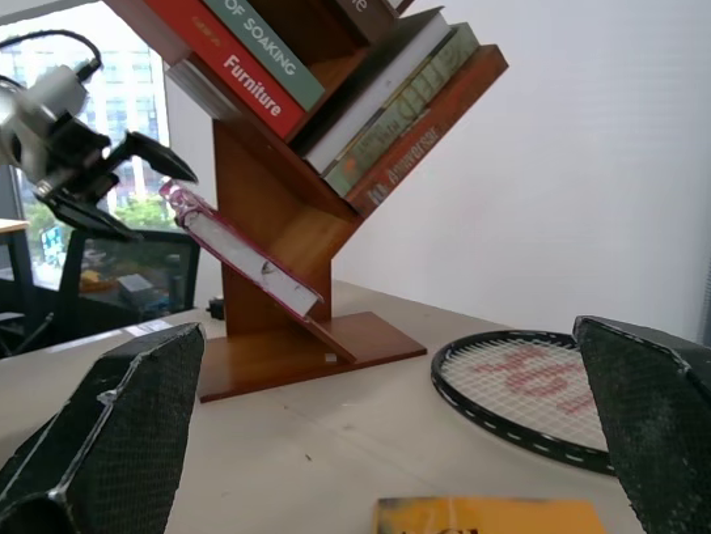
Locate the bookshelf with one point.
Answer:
(288, 346)

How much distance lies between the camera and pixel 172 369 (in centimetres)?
8.4

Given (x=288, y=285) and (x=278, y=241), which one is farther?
(x=278, y=241)

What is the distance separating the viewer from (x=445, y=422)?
50.4cm

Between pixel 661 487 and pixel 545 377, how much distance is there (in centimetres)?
53.1

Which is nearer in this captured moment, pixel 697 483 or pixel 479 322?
pixel 697 483

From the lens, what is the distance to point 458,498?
14.31 inches

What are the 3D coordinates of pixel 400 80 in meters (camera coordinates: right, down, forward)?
(0.050, -0.208, 0.580)

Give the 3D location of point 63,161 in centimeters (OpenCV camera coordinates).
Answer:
(-25.6, -9.2, 44.3)

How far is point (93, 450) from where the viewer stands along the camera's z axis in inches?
2.32

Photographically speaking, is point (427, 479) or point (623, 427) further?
point (427, 479)

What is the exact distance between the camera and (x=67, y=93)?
1.464ft

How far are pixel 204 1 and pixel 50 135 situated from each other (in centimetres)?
17.8

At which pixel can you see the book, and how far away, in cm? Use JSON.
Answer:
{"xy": [241, 267], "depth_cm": 49.4}

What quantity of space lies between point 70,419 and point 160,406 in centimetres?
1.7

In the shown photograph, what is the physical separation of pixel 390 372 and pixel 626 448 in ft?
1.76

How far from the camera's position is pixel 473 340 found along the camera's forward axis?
2.176 feet

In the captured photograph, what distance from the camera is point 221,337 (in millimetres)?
721

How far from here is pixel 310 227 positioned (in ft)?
2.21
